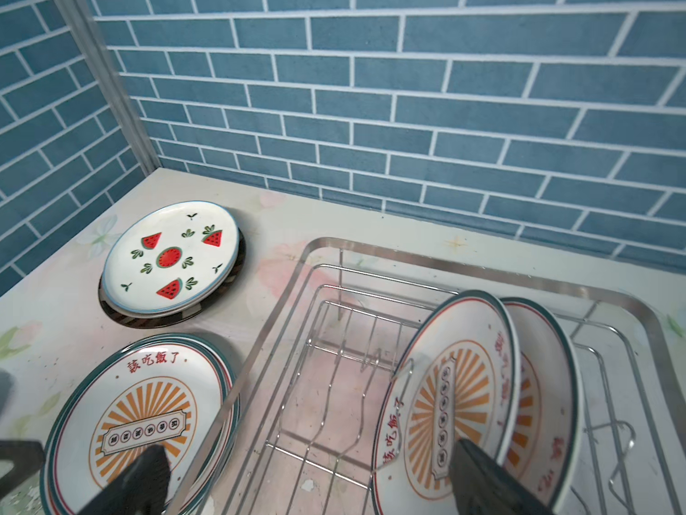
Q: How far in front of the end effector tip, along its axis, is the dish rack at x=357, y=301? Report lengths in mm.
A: approximately 309 millimetres
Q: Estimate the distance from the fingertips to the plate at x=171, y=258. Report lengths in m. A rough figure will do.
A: approximately 0.44 metres
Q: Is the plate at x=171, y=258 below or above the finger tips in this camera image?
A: above
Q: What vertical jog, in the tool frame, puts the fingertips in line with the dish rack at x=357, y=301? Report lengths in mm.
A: down: 129 millimetres
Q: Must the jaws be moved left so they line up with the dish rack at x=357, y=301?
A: no
